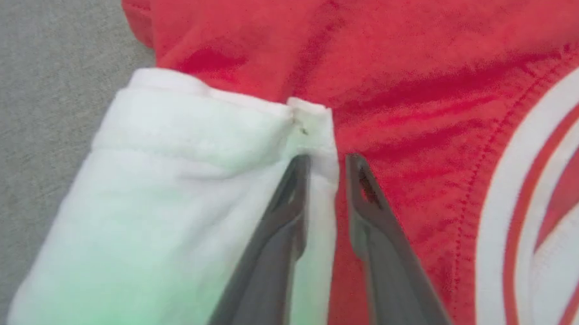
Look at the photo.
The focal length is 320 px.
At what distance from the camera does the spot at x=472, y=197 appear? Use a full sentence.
The spot at x=472, y=197 sits 0.100 meters from the camera.
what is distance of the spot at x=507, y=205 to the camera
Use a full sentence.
The depth at the spot at x=507, y=205 is 0.097 meters.
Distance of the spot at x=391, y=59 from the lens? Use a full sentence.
In this image, the depth of the spot at x=391, y=59 is roughly 0.107 meters.
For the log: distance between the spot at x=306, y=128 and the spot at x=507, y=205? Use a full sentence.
The segment joining the spot at x=306, y=128 and the spot at x=507, y=205 has a length of 0.071 meters.
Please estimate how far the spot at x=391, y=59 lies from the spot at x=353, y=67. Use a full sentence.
The spot at x=353, y=67 lies at a distance from the spot at x=391, y=59 of about 0.014 meters.
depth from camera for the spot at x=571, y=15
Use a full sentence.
The estimated depth of the spot at x=571, y=15 from the camera is 0.099 meters.
